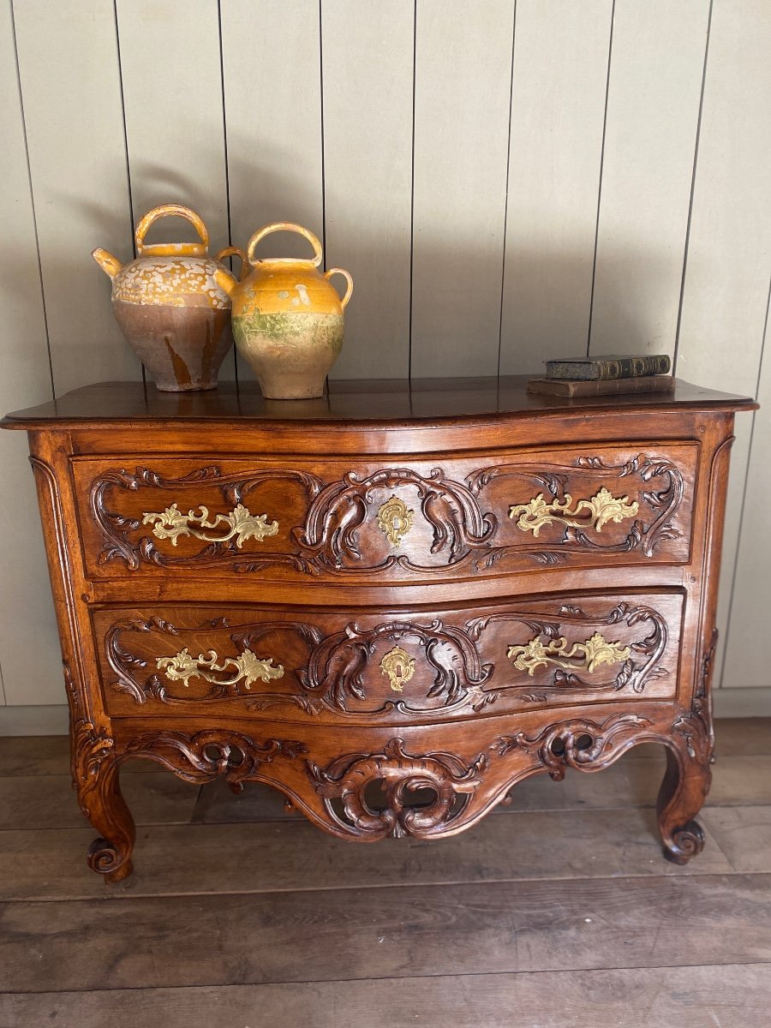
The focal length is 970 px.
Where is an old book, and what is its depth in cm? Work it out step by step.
Pixel: (600, 385)
Opposite edges: (528, 387), (673, 384)
Apparent size = √((673 - 528)² + (387 - 384)²) = 145 px
Real size ≈ 25.1 cm
Distance = focal length × real size / apparent size = 970 × 25.1 / 145 = 167.9 cm
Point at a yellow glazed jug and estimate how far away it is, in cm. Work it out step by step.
Pixel: (175, 304)
Opposite edges: (156, 207), (191, 389)
Apparent size = √((191 - 156)² + (389 - 207)²) = 185 px
Real size ≈ 32.6 cm
Distance = focal length × real size / apparent size = 970 × 32.6 / 185 = 170.9 cm
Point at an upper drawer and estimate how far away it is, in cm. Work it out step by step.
Pixel: (386, 514)
Opposite edges: (83, 519), (690, 504)
Apparent size = √((690 - 83)² + (519 - 504)²) = 607 px
Real size ≈ 98.0 cm
Distance = focal length × real size / apparent size = 970 × 98.0 / 607 = 156.6 cm
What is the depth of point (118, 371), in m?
2.062
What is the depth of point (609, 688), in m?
1.707
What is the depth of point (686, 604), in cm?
168.6
